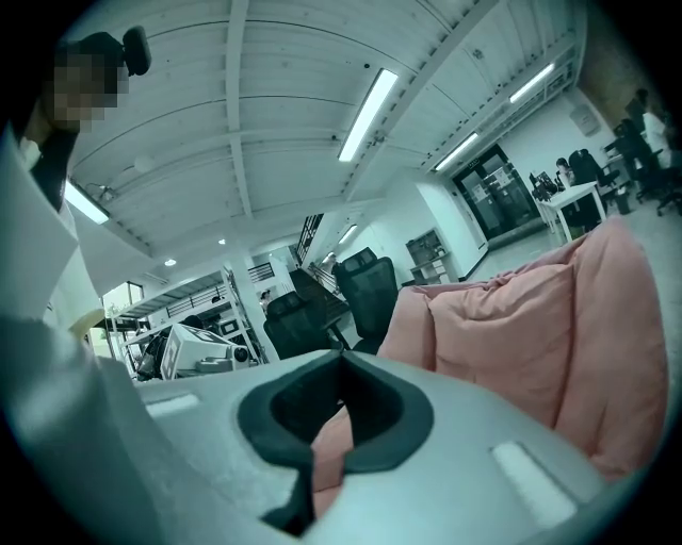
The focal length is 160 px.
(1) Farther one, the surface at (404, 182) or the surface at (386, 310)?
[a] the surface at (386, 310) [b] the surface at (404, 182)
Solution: b
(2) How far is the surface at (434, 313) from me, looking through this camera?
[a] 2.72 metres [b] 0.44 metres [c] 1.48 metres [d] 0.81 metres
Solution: b
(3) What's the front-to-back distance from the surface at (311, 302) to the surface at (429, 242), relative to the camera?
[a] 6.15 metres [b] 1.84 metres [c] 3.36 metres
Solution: b
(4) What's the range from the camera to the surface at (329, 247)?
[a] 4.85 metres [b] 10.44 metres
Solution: a
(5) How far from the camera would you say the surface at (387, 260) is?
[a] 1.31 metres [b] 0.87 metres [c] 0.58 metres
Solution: a
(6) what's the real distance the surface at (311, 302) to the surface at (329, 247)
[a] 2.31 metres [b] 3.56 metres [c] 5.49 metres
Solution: b
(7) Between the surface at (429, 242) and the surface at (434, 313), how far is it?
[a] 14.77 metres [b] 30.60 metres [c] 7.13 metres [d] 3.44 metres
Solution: d
